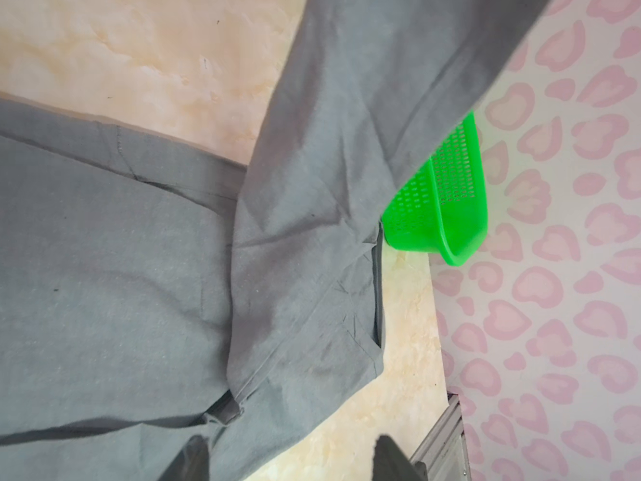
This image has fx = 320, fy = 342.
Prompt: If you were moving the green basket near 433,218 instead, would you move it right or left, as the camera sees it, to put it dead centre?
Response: Left

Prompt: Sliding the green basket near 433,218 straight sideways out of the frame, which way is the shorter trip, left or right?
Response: Right

